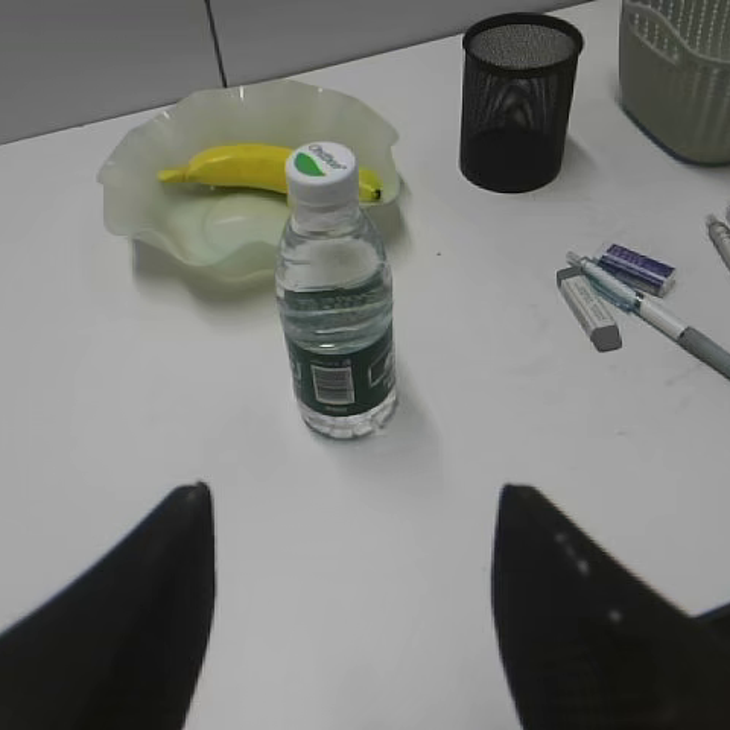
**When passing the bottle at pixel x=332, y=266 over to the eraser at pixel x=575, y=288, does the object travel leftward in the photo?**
no

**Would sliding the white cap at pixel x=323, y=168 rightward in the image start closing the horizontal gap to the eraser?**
yes

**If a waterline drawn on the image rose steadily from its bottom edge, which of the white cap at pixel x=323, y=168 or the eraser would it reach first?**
the eraser

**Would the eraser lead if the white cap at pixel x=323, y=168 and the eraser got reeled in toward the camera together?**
no

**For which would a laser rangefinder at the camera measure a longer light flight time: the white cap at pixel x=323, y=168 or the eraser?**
the eraser

